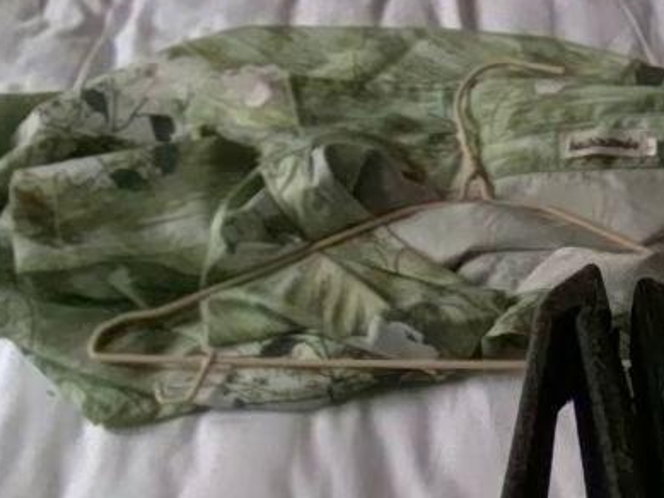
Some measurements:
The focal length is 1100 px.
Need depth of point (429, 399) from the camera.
584 mm

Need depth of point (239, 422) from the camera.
597 mm

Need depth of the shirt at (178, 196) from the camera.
653 mm

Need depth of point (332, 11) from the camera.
797 mm

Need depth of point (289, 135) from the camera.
675 mm

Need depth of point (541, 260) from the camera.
598 mm

